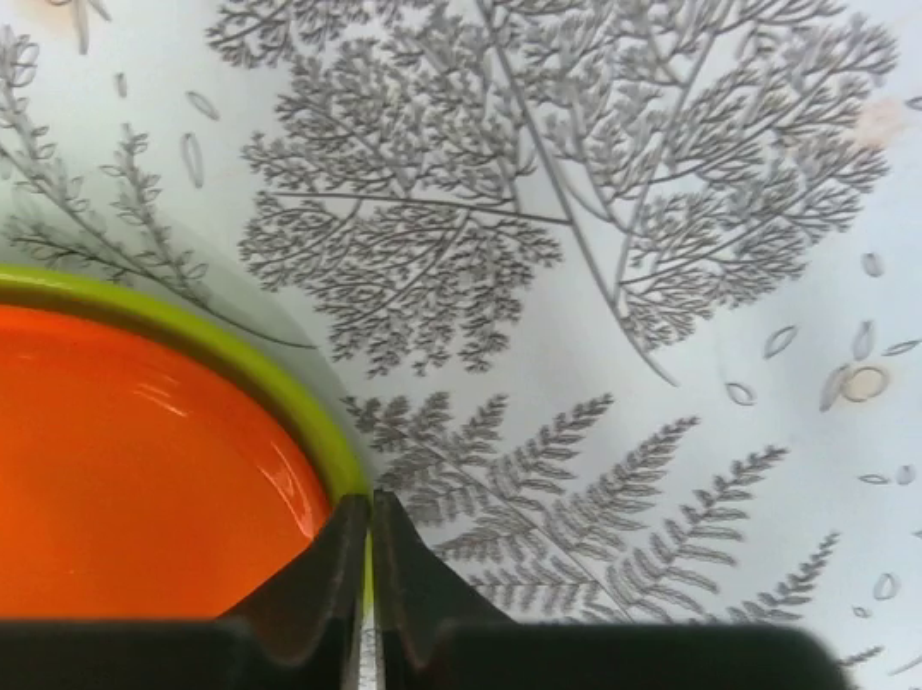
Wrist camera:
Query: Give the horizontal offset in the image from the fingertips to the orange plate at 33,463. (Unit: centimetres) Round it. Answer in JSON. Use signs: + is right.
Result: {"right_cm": -7}
